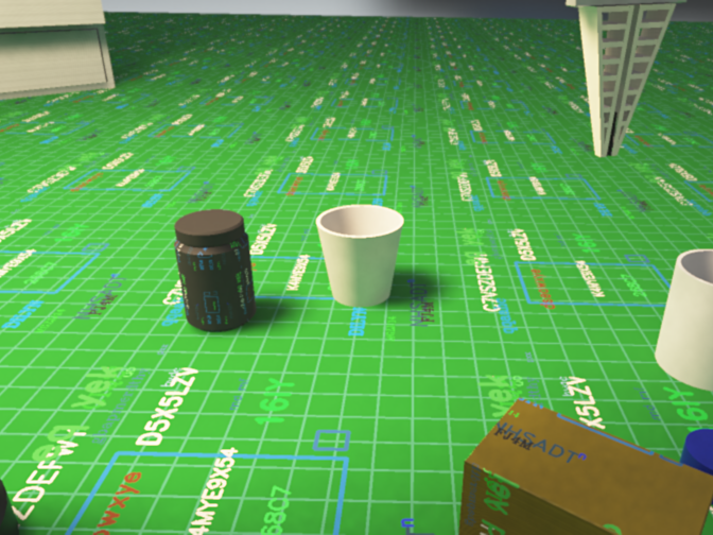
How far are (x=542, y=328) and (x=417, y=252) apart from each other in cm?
21.5

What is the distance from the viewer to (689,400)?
48.8 centimetres

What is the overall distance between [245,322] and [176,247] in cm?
9.7

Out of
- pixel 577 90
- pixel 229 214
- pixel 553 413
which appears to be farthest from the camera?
pixel 577 90

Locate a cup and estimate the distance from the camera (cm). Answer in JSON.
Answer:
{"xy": [360, 256], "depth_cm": 60.5}

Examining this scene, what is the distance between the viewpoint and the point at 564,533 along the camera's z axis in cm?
30.6

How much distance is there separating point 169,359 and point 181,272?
0.263 ft

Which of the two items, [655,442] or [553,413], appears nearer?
[553,413]

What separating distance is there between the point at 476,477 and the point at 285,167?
84.0cm

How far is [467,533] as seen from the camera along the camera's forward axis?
0.355 meters

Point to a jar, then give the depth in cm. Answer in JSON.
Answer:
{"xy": [214, 270], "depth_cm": 56.9}

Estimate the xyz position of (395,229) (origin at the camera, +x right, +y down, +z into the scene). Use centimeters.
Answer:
(3.9, -3.7, 60.8)

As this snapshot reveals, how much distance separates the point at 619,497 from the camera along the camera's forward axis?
0.306m

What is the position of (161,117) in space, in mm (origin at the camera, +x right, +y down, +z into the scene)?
(-451, -349, 1463)

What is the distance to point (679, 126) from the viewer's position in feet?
4.466

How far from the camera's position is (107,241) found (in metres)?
0.809

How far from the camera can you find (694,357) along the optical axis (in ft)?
1.626

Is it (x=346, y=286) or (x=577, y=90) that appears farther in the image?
(x=577, y=90)

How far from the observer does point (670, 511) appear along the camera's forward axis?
11.67 inches
